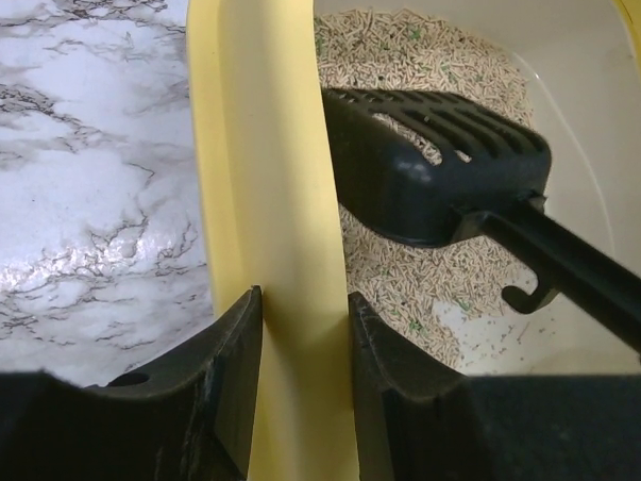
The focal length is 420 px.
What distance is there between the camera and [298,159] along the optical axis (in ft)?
0.389

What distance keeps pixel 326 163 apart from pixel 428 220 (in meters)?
0.039

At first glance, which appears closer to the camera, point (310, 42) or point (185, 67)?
point (310, 42)

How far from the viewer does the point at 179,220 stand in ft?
0.792

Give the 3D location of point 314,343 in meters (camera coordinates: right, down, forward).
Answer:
(-0.002, 0.030, 0.120)

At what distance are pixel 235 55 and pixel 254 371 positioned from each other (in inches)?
4.25

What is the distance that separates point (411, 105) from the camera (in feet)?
0.542

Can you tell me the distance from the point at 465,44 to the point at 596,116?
0.101 m

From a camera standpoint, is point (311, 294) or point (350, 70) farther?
point (350, 70)

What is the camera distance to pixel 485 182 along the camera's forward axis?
141 millimetres

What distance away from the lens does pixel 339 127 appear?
149 mm

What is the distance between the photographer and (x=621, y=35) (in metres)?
0.254

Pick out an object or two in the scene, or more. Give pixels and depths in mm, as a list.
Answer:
- litter box (263, 149): 135 mm

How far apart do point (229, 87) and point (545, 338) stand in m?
0.287

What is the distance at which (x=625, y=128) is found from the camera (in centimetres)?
26.4

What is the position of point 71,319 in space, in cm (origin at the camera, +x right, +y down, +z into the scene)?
(-13.2, 4.2, 21.9)

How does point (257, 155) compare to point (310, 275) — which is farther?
point (257, 155)

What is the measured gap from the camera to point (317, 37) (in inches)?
9.84
